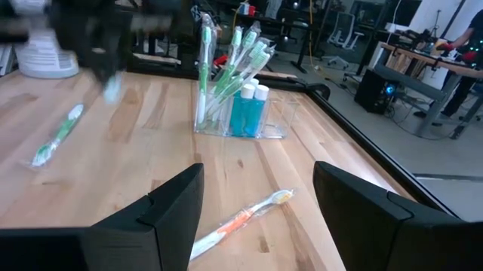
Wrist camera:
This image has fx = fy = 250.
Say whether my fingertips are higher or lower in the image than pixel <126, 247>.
higher
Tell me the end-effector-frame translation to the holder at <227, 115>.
left by 34 mm, down by 70 mm, forward by 334 mm
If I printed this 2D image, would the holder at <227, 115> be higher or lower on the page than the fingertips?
higher
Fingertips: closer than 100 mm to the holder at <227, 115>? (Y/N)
N
